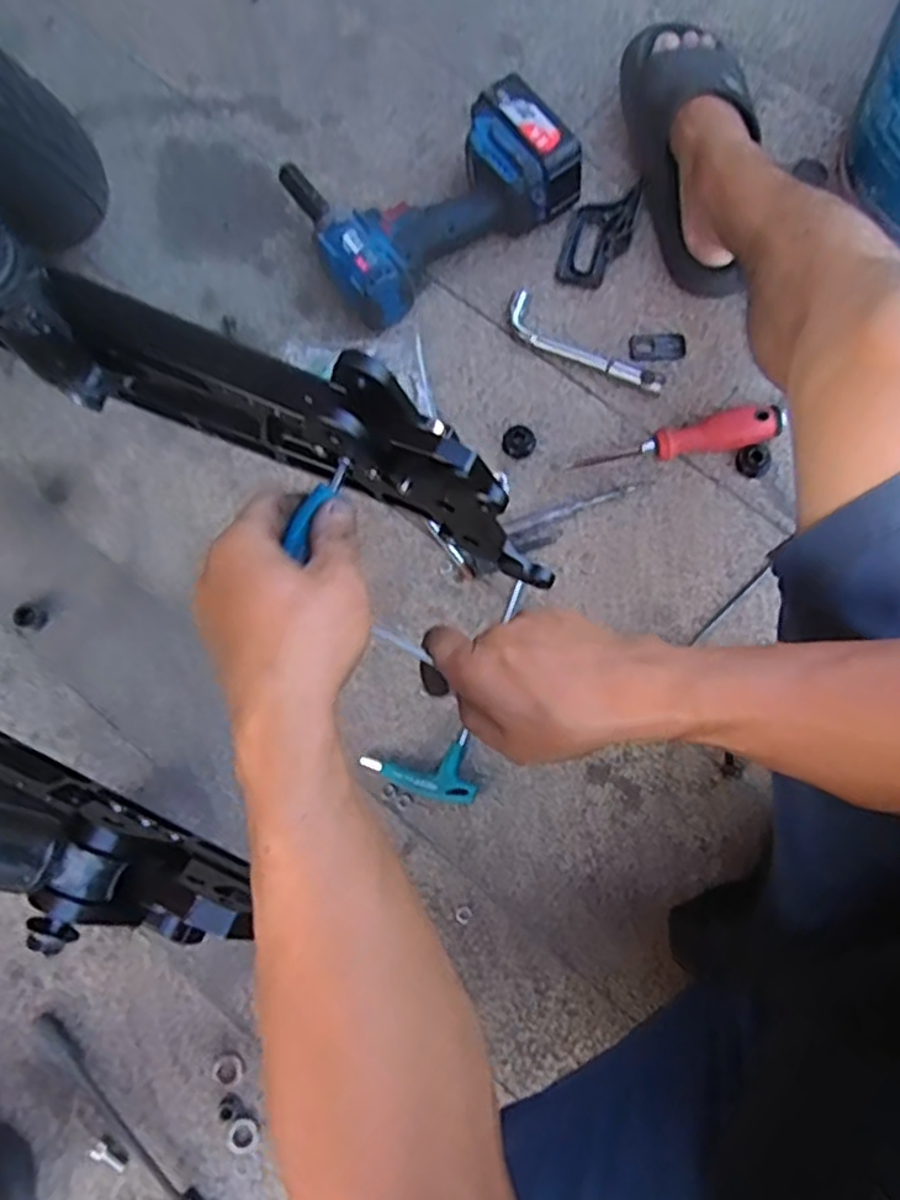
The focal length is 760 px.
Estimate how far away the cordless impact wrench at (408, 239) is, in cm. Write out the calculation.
Opposite edges: (319, 257), (570, 129)
Actual size parallel to the image plane ~ 26.5 cm
Apparent size = sqrt((570 - 319)**2 + (257 - 129)**2) = 282 px
Depth = focal length * actual size / apparent size = 760 * 26.5 / 282 = 71.4 cm
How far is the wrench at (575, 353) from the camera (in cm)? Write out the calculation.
Opposite edges: (509, 302), (657, 396)
Actual size parallel to the image plane ~ 16.2 cm
Apparent size = sqrt((657 - 509)**2 + (396 - 302)**2) = 175 px
Depth = focal length * actual size / apparent size = 760 * 16.2 / 175 = 70.4 cm
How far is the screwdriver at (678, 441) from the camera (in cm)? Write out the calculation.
Opposite edges: (574, 469), (782, 410)
Actual size parallel to the image plane ~ 19.4 cm
Apparent size = sqrt((782 - 574)**2 + (469 - 410)**2) = 216 px
Depth = focal length * actual size / apparent size = 760 * 19.4 / 216 = 68.3 cm
